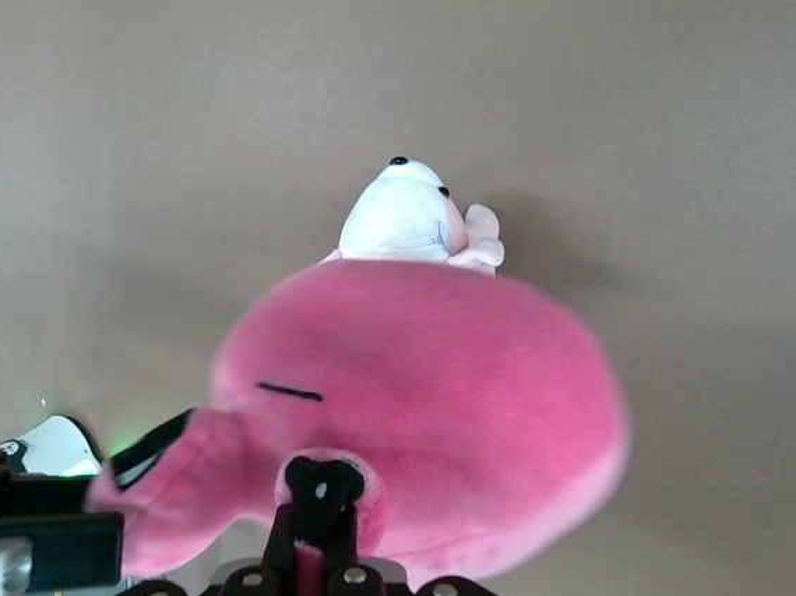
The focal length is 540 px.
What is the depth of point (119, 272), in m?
0.826
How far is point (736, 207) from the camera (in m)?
0.437
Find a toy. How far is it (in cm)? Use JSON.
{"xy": [430, 376], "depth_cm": 19.0}
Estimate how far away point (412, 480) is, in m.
0.176
